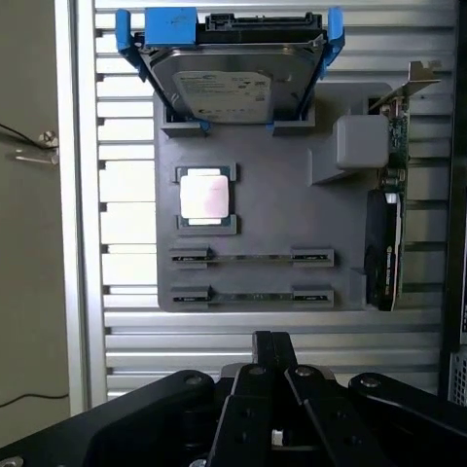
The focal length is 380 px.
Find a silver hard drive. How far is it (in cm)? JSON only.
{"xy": [237, 83], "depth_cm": 24.3}
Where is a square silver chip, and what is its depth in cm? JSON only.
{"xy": [204, 197], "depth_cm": 33.8}
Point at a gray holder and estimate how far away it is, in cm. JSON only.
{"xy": [261, 174], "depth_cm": 35.0}
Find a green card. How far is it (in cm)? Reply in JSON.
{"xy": [382, 243], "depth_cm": 28.4}
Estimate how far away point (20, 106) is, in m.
1.241
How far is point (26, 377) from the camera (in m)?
1.324
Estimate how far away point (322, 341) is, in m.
0.368
